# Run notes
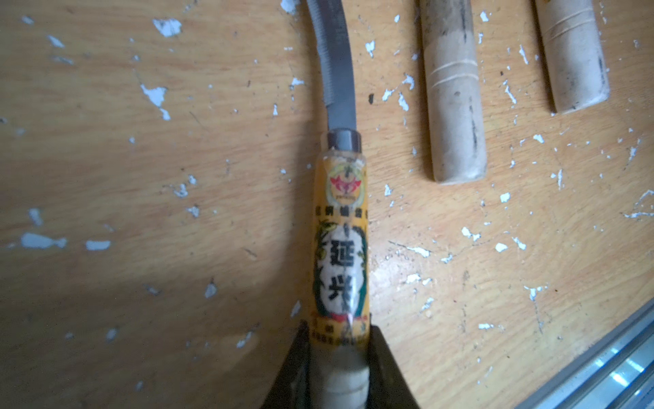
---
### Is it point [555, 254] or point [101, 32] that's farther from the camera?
point [555, 254]

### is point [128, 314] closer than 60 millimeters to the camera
No.

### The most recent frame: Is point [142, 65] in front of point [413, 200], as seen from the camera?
Yes.

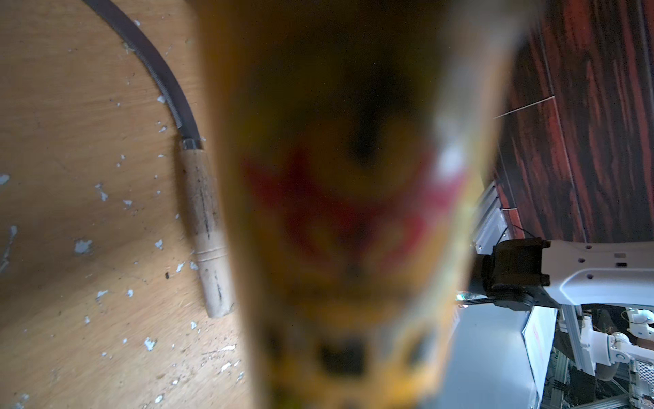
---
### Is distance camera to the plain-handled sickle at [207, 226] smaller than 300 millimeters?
Yes.

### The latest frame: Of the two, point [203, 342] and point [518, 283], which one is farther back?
point [518, 283]

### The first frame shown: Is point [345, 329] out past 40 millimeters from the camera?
Yes.

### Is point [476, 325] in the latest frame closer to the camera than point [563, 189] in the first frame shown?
No.

